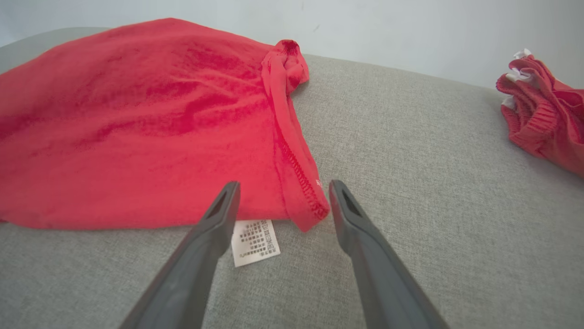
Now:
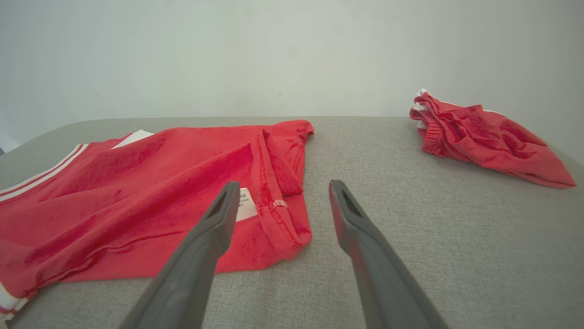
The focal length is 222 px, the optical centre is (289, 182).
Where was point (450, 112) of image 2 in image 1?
[575, 92]
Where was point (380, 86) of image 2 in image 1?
[451, 37]
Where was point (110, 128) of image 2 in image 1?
hidden
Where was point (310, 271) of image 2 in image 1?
[322, 310]
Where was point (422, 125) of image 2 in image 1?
[510, 102]
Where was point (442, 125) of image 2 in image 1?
[560, 111]
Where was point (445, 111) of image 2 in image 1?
[565, 89]
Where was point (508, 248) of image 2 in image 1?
out of view
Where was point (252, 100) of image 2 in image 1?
[281, 29]
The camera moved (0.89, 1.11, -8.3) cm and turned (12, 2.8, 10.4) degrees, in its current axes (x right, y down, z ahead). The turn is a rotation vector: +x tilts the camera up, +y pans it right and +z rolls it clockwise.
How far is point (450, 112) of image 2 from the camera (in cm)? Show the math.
Same point in image 1: (575, 92)
Lens distortion: too large to triangulate
Depth by eye: about 26.9 cm
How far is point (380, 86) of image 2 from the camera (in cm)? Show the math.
Same point in image 1: (451, 37)
Lens distortion: too large to triangulate
Depth by eye: about 53.4 cm
